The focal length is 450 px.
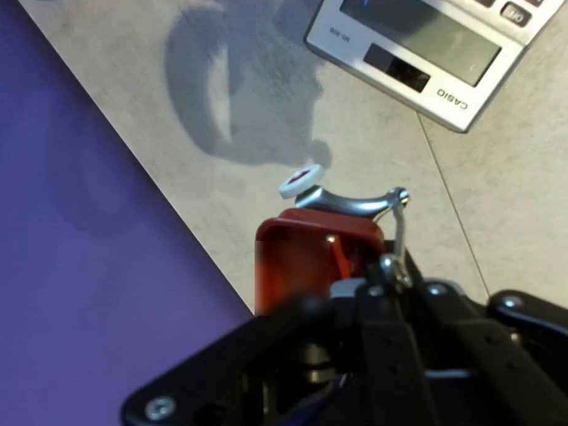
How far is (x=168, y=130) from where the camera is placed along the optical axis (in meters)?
0.347

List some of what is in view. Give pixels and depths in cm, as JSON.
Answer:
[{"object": "red wagon", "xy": [323, 221], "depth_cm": 15.2}]

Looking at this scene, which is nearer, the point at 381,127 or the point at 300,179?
the point at 300,179

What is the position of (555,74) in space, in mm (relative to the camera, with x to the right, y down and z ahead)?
(144, -73, 237)

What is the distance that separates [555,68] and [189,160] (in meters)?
0.251

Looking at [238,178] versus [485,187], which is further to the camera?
[238,178]

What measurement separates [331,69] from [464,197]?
0.396 ft

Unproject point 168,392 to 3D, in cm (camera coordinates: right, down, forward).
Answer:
(-2.3, 3.5, 8.9)

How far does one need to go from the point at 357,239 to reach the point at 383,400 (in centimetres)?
7.7

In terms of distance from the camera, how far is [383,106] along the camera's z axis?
0.280m

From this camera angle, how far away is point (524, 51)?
0.729 feet

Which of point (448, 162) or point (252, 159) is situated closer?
point (448, 162)

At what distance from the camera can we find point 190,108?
328 mm

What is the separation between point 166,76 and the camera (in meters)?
0.319

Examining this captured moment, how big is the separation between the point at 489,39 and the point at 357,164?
0.375 feet

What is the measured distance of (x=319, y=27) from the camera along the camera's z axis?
0.783 ft

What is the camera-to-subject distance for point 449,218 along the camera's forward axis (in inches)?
12.26

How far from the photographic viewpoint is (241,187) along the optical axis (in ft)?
1.171
